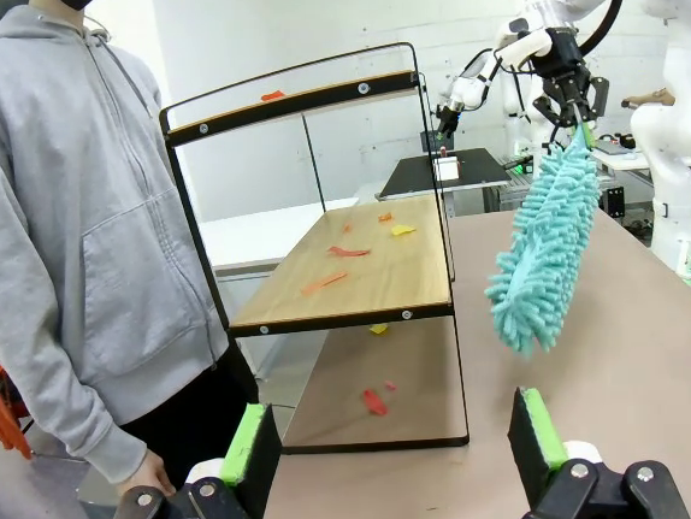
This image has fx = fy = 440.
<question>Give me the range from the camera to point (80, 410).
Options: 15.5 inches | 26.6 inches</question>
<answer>15.5 inches</answer>
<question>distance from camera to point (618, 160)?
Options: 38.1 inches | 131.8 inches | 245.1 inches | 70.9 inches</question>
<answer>70.9 inches</answer>
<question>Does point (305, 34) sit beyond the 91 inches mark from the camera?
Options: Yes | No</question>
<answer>Yes</answer>
